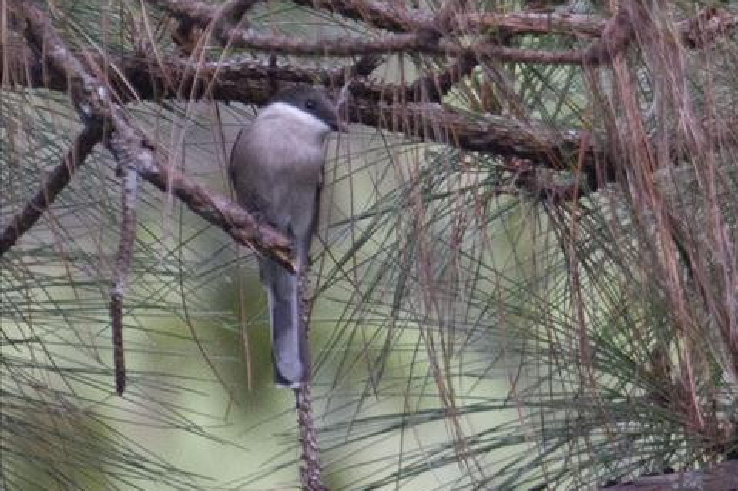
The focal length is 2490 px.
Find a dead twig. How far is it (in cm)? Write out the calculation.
Pixel: (122, 268)
Endpoints: (110, 142), (116, 391)
Span in pixels = sqrt((116 - 110)^2 + (391 - 142)^2) = 249 px
Actual span ≈ 10.8 cm
Distance = focal length * actual span / span in pixels = 2490 * 10.8 / 249 = 108.0 cm
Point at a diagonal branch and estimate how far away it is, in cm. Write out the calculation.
Pixel: (144, 145)
Endpoints: (20, 6), (295, 268)
Span in pixels = sqrt((295 - 20)^2 + (268 - 6)^2) = 380 px
Actual span ≈ 17.3 cm
Distance = focal length * actual span / span in pixels = 2490 * 17.3 / 380 = 113.4 cm
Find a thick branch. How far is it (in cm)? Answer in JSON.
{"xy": [450, 119], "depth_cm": 123.3}
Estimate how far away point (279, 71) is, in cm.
128.9
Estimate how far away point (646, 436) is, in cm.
135.9
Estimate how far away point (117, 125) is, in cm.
112.4
